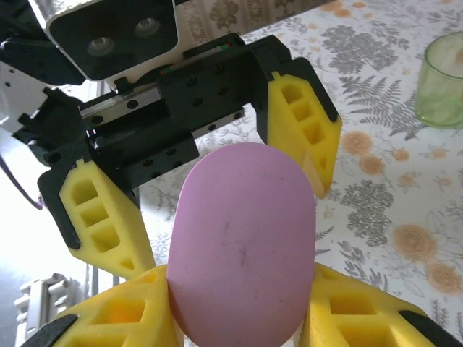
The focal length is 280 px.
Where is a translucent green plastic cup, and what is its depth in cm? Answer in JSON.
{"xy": [439, 92], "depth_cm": 32.4}
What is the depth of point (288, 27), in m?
0.578
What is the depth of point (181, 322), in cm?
5.9
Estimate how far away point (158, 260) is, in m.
0.363
